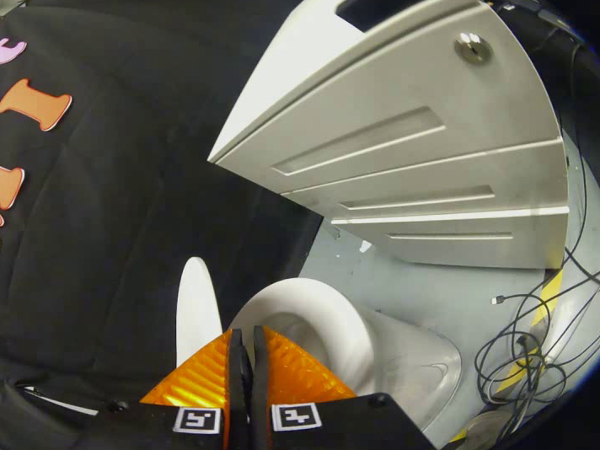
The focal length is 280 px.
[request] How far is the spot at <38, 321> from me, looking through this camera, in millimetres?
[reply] 660
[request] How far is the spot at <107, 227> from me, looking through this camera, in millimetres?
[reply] 790
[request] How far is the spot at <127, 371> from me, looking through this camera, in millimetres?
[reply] 980
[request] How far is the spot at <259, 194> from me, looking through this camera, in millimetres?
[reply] 1112
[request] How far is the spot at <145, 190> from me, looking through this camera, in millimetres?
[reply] 847
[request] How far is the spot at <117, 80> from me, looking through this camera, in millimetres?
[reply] 699
